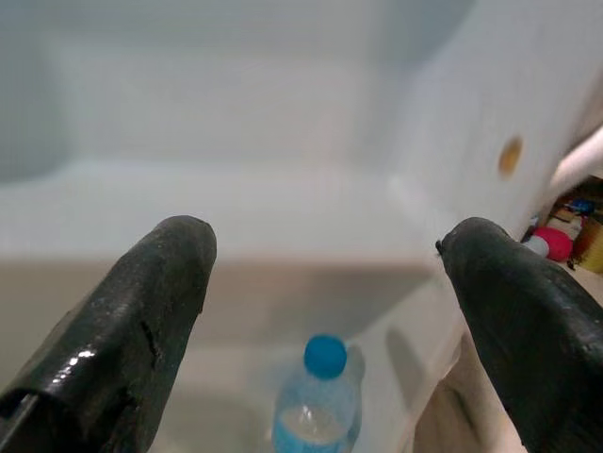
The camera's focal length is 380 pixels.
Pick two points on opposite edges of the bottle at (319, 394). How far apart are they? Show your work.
Physical size ≈ 5.7 cm
Edges: (280, 392), (361, 397)
Size in the image = √((361 - 280)² + (397 - 392)²) = 81 px
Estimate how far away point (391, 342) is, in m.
0.218
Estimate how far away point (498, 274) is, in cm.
7.7
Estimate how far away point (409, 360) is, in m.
0.210
